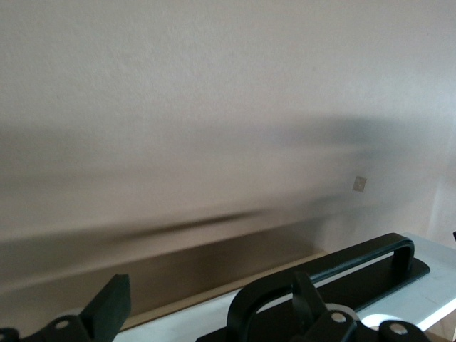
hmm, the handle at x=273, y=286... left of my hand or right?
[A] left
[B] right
B
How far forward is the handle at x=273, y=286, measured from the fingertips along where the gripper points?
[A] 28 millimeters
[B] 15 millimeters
A
